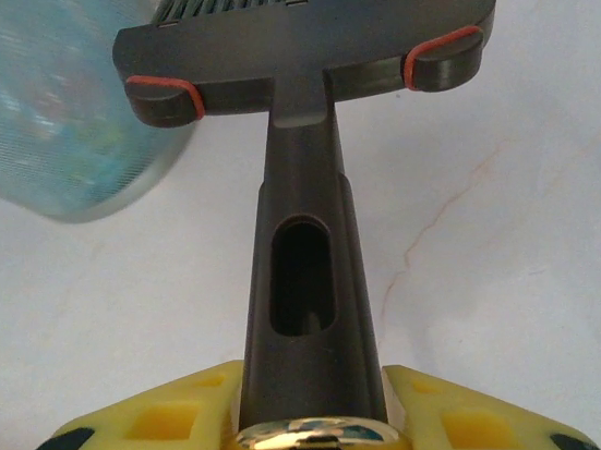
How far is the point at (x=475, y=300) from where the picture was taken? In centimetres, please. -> Somewhere near 24.8 centimetres.
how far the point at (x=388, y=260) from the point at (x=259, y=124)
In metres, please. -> It's about 0.174 metres.
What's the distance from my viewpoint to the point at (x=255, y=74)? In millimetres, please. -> About 138 millimetres.
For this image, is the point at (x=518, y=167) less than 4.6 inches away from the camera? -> no
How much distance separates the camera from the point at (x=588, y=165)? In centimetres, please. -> That's 26.0 centimetres.
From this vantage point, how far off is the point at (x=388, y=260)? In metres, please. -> Maybe 0.278 metres.
